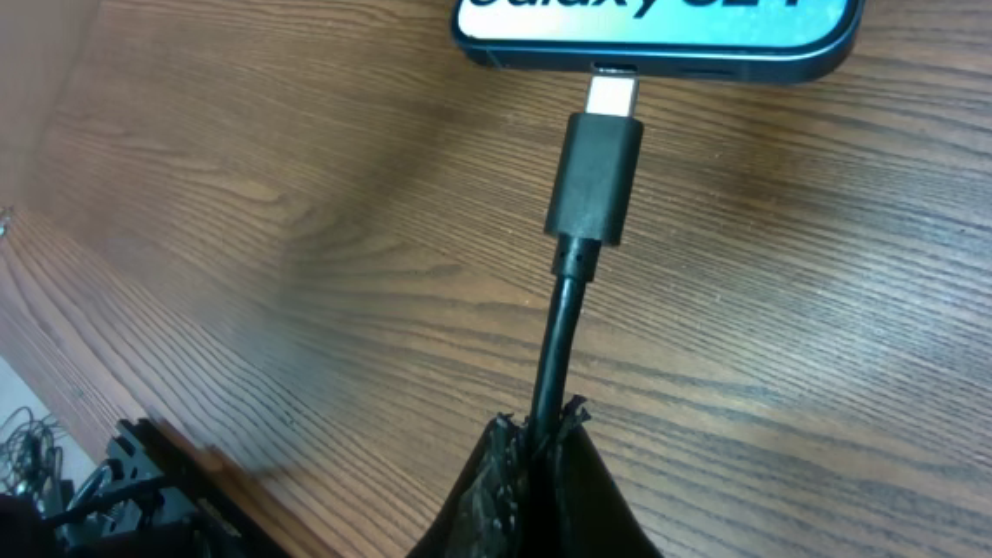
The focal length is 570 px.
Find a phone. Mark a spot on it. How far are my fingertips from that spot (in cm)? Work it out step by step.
Where the fingertips would meet: pixel (549, 449), depth ≈ 9.5 cm
Phone: pixel (681, 4), depth ≈ 9.7 cm
Ahead = object depth - fingertip depth = 9.7 - 9.5 = 0.2 cm
Right of the fingertips ≈ 2.3 cm
Down from the fingertips ≈ -7.6 cm
Total distance = sqrt(ahead^2 + right^2 + down^2) = sqrt(0.2^2 + 2.3^2 + (-7.6)^2) = 7.9 cm
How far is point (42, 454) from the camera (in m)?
0.503
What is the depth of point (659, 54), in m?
0.096
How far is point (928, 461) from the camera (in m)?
0.212
